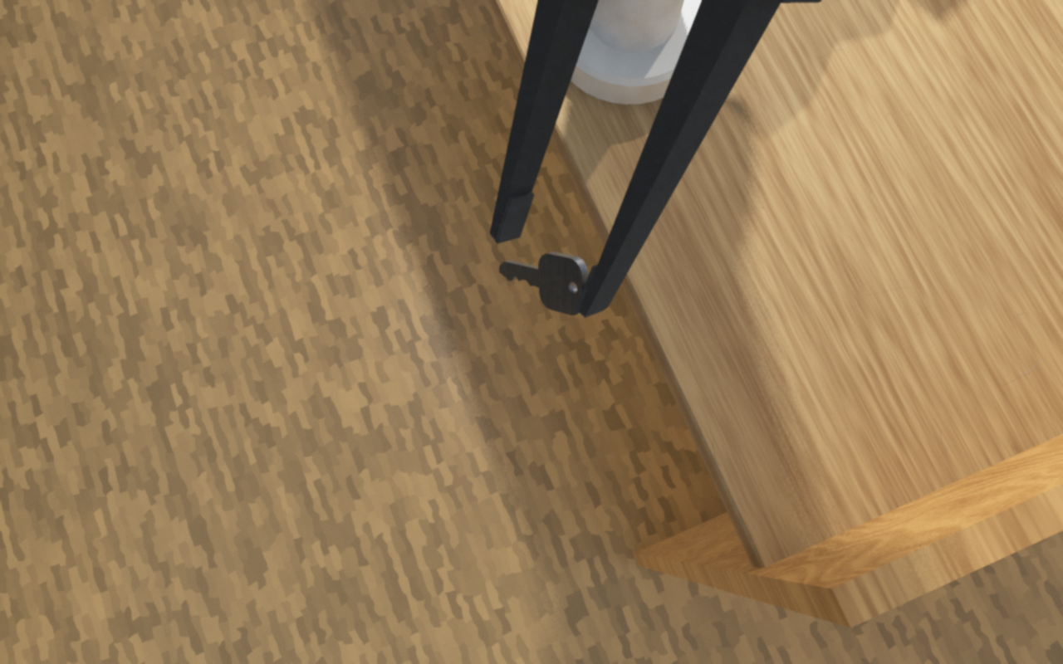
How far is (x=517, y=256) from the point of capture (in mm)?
1368

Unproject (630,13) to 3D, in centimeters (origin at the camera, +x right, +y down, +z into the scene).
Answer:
(7.0, -22.4, 58.4)

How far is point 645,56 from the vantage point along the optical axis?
629 mm

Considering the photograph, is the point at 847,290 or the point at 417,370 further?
the point at 417,370

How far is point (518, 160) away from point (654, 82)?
1.222 feet

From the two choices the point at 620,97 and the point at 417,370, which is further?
the point at 417,370

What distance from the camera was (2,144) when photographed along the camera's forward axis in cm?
142.2

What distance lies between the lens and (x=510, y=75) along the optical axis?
1448 millimetres

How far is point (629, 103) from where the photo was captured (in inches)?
25.70

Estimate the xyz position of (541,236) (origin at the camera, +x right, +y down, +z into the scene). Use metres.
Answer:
(0.016, -0.158, 1.377)

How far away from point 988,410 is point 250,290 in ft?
3.61

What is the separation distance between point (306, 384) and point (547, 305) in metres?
1.08

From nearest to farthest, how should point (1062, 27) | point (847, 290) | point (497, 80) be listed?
1. point (847, 290)
2. point (1062, 27)
3. point (497, 80)

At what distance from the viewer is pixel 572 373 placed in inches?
52.03

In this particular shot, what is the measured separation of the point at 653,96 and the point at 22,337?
1166mm

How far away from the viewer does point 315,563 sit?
1254 mm

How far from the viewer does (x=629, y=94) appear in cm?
63.9
